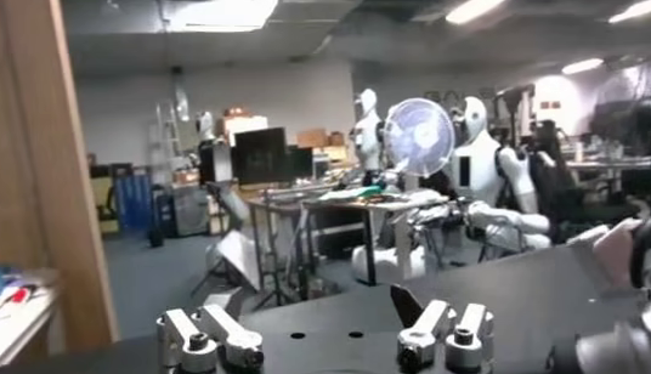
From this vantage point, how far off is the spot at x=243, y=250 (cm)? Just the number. 339
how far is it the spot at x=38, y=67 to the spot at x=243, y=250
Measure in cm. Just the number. 255
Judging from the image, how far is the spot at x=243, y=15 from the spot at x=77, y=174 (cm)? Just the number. 532
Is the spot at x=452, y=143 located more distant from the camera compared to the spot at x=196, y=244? no
